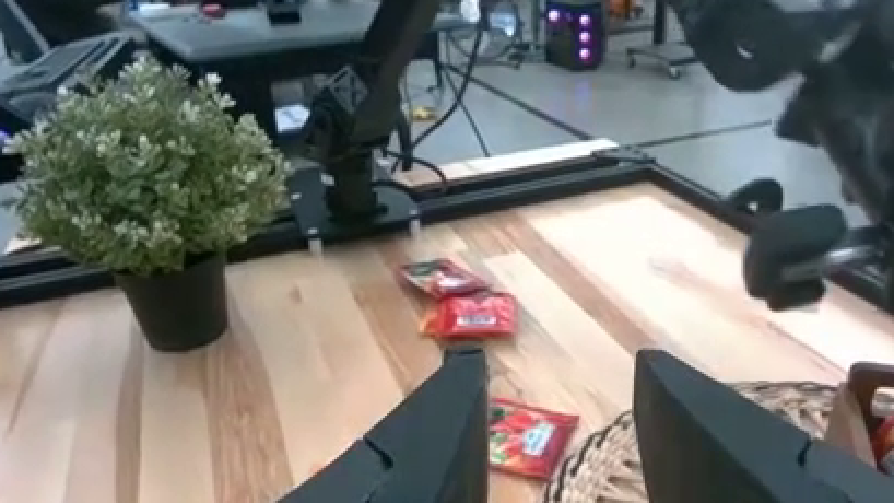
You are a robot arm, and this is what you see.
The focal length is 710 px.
Teleop check — nudging the hand 0.6 m forward, would it still be short of the red sachet seen at (527, 431)?
A: No
B: Yes
A

Looking through the wrist camera, do I go up or down to face the red sachet seen at (527, 431) head-on?
A: up
B: down
B

